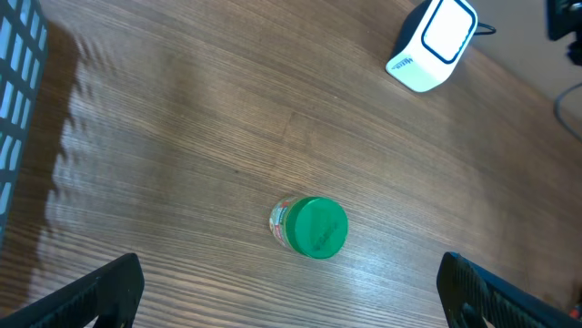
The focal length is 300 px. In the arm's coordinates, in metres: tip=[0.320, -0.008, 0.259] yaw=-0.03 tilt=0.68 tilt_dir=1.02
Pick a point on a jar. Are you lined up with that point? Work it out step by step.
Jar: at (307, 220)
Spot straight below the gripper: (201, 218)
Offset right in the image: about 0.098 m
Offset up in the image: about 0.002 m
Image right, in the arm's axes = (cos(yaw), sin(yaw)) = (cos(-0.03), sin(-0.03)) = (1.000, -0.030)
Image up, in the arm's axes = (-sin(yaw), cos(yaw)) = (0.030, 1.000)
Move = offset right * image right + offset up * image up = 0.098 * (1.000, -0.030) + 0.002 * (0.030, 1.000) = (0.098, -0.001) m
Goal = tip + move = (0.320, -0.008) + (0.098, -0.001) = (0.418, -0.009) m
Length of the move = sqrt(0.098^2 + (-0.001)^2) = 0.098 m
Lined up (within 0.02 m)? 0.098 >= 0.02, so no
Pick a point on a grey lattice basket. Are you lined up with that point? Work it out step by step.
Grey lattice basket: at (23, 21)
Spot straight below the gripper: (201, 218)
Offset right in the image: about -0.148 m
Offset up in the image: about 0.154 m
Image right, in the arm's axes = (cos(yaw), sin(yaw)) = (cos(-0.03), sin(-0.03)) = (1.000, -0.030)
Image up, in the arm's axes = (-sin(yaw), cos(yaw)) = (0.030, 1.000)
Move = offset right * image right + offset up * image up = -0.148 * (1.000, -0.030) + 0.154 * (0.030, 1.000) = (-0.143, 0.158) m
Goal = tip + move = (0.320, -0.008) + (-0.143, 0.158) = (0.177, 0.150) m
Length of the move = sqrt((-0.143)^2 + 0.158^2) = 0.213 m
Lined up (within 0.02 m)? 0.213 >= 0.02, so no
